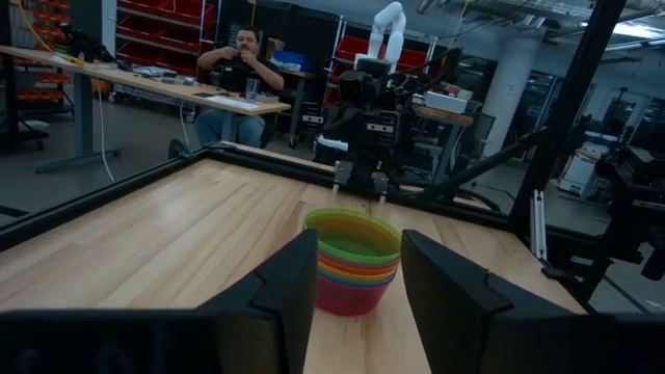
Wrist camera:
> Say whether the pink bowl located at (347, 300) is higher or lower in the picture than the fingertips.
The pink bowl located at (347, 300) is lower in the picture.
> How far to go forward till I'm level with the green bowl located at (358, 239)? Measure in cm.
Close to 28.9 cm.
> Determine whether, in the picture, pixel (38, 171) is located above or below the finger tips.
In the picture, pixel (38, 171) is above the finger tips.
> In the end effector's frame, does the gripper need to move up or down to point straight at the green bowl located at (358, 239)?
Shift down.
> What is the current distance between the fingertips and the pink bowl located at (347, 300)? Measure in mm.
Around 269 mm, I'd say.
